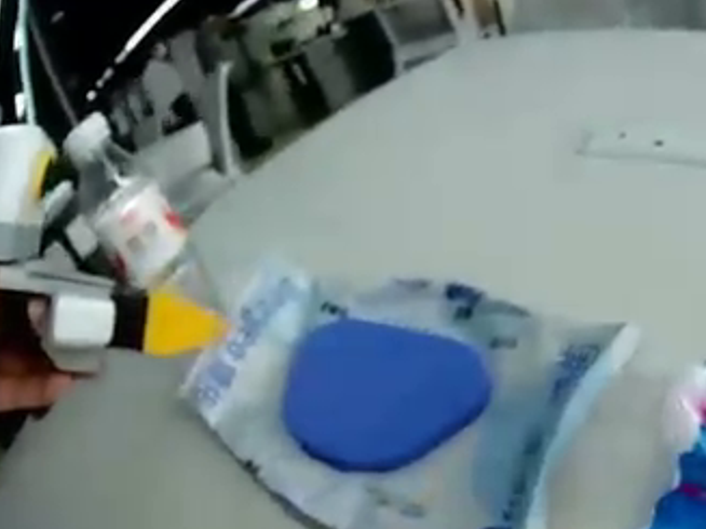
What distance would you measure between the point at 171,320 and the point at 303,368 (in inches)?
2.87

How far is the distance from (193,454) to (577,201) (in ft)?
0.899

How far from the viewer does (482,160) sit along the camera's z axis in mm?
363

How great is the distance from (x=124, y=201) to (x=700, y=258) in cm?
34.2

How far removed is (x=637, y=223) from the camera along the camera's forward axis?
22.1cm

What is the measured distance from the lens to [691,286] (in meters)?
0.170

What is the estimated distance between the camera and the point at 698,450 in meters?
0.084

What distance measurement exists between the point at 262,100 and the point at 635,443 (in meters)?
4.551

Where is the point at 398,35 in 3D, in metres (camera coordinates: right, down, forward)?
(0.161, -1.309, 2.398)

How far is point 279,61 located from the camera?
13.522ft

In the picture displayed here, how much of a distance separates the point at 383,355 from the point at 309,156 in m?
0.419

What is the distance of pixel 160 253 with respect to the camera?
30.1 centimetres

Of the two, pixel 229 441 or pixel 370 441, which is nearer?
pixel 370 441

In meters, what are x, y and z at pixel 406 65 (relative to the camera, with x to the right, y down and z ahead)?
(0.233, -1.148, 2.474)

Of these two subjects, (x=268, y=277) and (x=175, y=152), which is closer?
(x=268, y=277)

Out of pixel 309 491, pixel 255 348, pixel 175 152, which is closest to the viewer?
pixel 309 491

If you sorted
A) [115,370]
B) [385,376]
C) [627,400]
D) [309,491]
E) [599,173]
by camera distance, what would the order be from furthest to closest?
[115,370] → [599,173] → [385,376] → [309,491] → [627,400]

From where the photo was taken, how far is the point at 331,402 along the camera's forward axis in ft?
0.651

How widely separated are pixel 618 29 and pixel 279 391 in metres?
0.889

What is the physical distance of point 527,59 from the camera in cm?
63.8

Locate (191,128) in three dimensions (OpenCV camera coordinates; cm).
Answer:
(-72.5, -58.7, 183.3)

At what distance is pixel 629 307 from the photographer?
6.98 inches

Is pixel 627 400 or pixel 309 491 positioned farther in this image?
pixel 309 491
